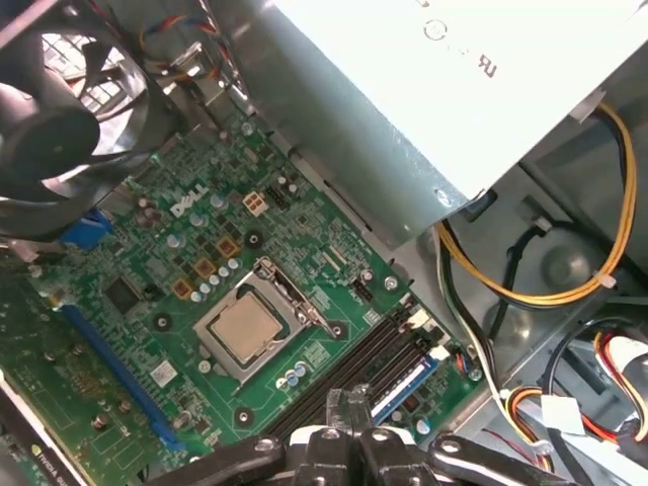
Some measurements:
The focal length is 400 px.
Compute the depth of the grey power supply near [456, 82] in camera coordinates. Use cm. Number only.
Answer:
10.7
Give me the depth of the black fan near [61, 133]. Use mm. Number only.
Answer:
150
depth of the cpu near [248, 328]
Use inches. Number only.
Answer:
9.3
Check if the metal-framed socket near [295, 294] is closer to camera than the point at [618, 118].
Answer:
No.
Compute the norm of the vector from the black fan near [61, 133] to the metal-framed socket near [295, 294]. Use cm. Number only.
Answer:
14.2
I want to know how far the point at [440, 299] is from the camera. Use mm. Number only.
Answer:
249
